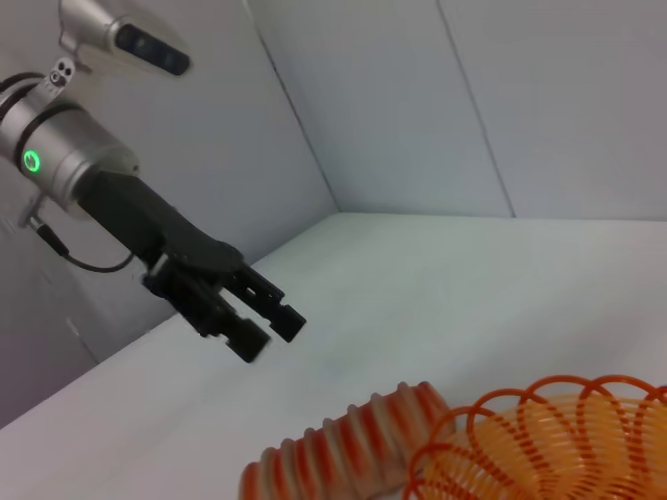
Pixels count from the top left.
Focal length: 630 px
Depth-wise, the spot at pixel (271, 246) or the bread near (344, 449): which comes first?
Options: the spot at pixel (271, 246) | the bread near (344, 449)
the bread near (344, 449)
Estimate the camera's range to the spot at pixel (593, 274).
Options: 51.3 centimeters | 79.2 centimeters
51.3 centimeters
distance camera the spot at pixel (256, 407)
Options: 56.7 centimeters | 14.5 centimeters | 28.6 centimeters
56.7 centimeters
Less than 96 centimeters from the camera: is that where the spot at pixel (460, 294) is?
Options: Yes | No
Yes
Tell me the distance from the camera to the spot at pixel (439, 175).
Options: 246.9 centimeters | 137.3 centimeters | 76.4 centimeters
76.4 centimeters
